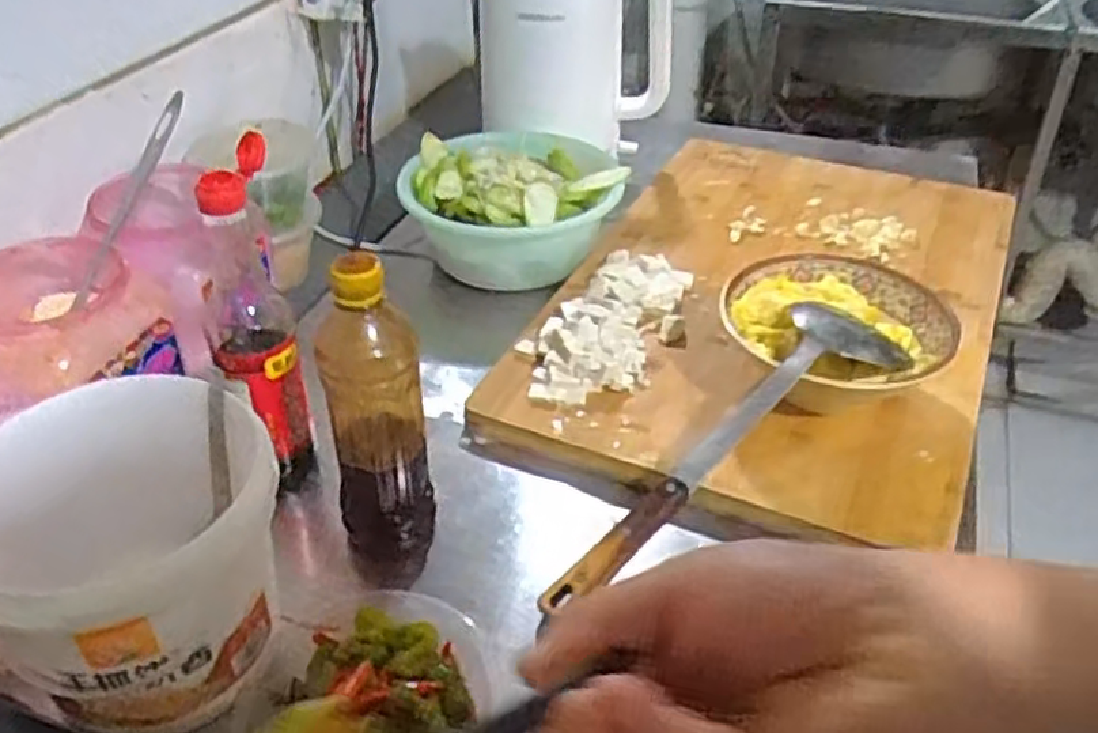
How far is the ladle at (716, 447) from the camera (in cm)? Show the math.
Edge pixels: (539, 607), (901, 346)
True size ≈ 30.6 cm
Apparent size = √((901 - 539)² + (607 - 346)²) = 446 px
Focal length ≈ 930 px
Distance = focal length · true size / apparent size = 930 · 30.6 / 446 = 63.8 cm
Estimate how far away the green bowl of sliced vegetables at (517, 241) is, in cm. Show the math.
Edge pixels: (395, 191), (625, 191)
True size ≈ 23.0 cm
Apparent size = 625 - 395 = 230 px
Distance = focal length · true size / apparent size = 930 · 23.0 / 230 = 93.0 cm
